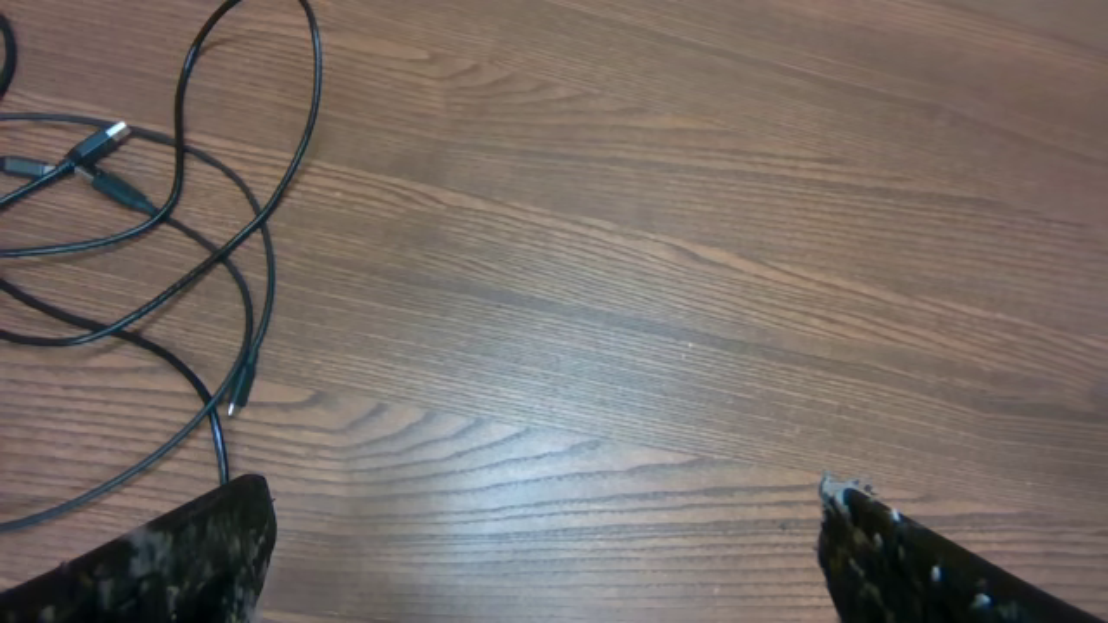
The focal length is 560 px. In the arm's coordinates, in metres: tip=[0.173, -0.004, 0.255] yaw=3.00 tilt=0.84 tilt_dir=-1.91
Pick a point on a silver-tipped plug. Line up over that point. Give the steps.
Silver-tipped plug: pixel (106, 134)
Spot straight below the gripper: (457, 521)
Gap right in the image ~ -0.243 m
Gap up in the image ~ 0.231 m
Image right, in the arm's axes = (cos(yaw), sin(yaw)) = (cos(3.00), sin(3.00)) = (-0.990, 0.141)
Image up, in the arm's axes = (-sin(yaw), cos(yaw)) = (-0.141, -0.990)
Move = gap right * image right + gap up * image up = -0.243 * (-0.990, 0.141) + 0.231 * (-0.141, -0.990) = (0.208, -0.263) m
Target = tip + move = (0.173, -0.004) + (0.208, -0.263) = (0.381, -0.267) m
Distance to move = sqrt(0.208**2 + (-0.263)**2) = 0.335 m
Lined up to begin with (within 0.02 m)? 0.335 >= 0.02, so no
